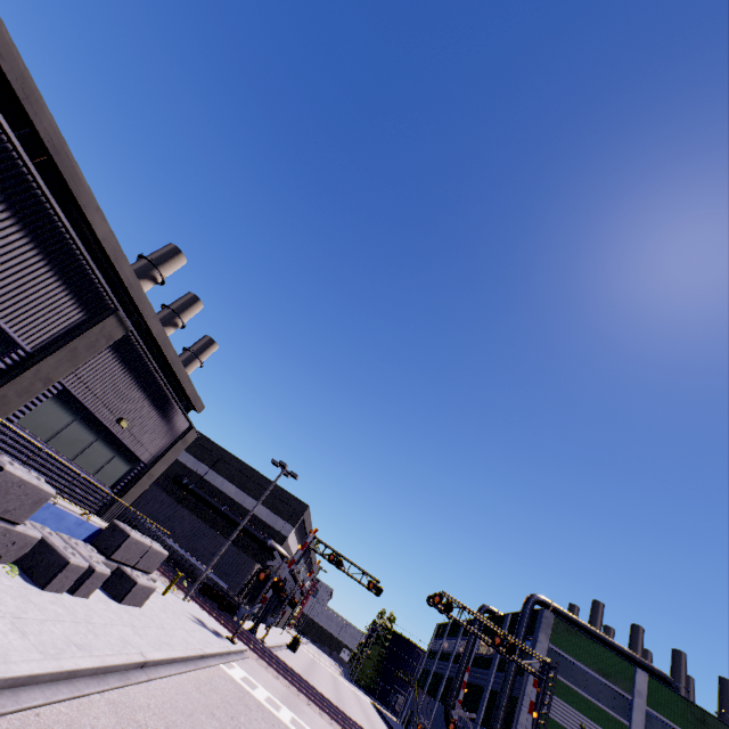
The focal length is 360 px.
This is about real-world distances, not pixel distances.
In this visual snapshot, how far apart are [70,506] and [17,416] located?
13.2ft

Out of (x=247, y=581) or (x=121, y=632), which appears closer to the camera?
(x=121, y=632)

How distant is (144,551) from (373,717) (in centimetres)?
4413

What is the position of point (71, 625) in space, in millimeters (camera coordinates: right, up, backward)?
(-7003, -6242, -8703)

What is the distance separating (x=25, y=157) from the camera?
7.86m

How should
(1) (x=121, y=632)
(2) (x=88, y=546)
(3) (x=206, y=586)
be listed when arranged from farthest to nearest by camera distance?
1. (3) (x=206, y=586)
2. (2) (x=88, y=546)
3. (1) (x=121, y=632)

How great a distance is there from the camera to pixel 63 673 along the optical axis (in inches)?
271

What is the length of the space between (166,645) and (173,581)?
8408 mm

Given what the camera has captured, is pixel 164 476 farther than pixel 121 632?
Yes

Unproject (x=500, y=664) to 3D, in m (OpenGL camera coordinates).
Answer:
(13.48, -29.72, -36.09)

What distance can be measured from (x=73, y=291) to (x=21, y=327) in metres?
1.53

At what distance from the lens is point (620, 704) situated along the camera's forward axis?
29.8 metres

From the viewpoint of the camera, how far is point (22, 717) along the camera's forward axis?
5.60 metres

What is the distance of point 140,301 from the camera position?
68.2ft

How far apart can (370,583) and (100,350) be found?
2953 centimetres

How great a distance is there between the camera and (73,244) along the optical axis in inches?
381

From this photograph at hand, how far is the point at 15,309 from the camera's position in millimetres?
9211

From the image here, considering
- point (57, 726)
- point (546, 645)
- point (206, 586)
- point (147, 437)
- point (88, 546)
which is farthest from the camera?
point (546, 645)

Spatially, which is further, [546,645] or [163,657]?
[546,645]

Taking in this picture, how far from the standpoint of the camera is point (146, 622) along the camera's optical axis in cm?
1307

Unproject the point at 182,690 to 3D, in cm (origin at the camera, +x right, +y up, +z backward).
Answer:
(-537, -964, -1077)

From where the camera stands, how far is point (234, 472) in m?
38.6

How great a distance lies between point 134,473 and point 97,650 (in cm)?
865
